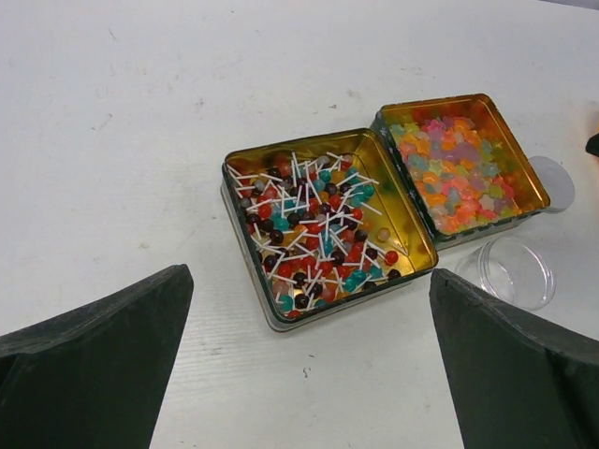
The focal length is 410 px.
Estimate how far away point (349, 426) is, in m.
0.364
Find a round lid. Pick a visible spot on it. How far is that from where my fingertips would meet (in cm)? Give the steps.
Where the fingertips would meet: at (309, 275), depth ≈ 14.9 cm
Round lid: at (552, 175), depth ≈ 55.4 cm
Forward = object depth − fingertip depth = 55.4 − 14.9 = 40.5 cm
Right of the fingertips ≈ 32.1 cm
Down from the fingertips ≈ -9.2 cm
Distance = √(forward² + right² + down²) = √(40.5² + 32.1² + (-9.2)²) = 52.5 cm
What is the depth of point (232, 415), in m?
0.342
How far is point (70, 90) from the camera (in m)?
0.425
